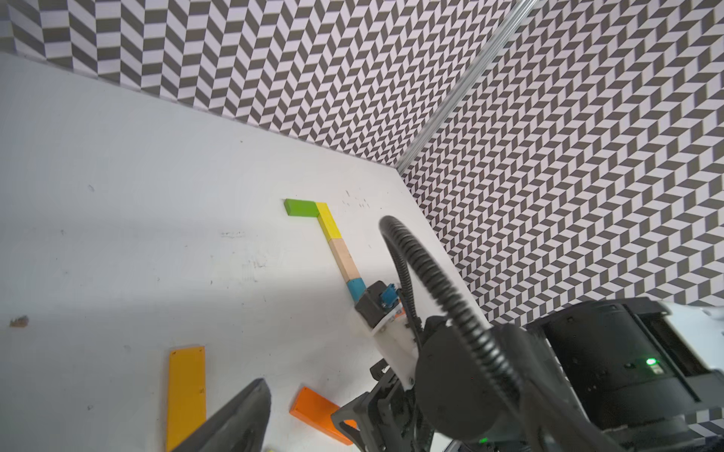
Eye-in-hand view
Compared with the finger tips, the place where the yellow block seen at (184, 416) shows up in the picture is lower.
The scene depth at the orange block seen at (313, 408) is 31.6 centimeters.
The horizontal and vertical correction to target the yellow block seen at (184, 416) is 19.0 centimeters left and 16.3 centimeters down.
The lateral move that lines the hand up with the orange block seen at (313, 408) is 8.6 centimeters left.
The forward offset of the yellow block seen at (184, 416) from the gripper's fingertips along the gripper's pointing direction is 8.3 centimeters.
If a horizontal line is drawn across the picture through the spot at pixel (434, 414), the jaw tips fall above it.
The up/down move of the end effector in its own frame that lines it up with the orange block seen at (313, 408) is 23.0 centimeters down.
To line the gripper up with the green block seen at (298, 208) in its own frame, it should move 16.3 centimeters left and 8.3 centimeters down.
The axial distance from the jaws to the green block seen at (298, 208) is 40.5 centimeters.
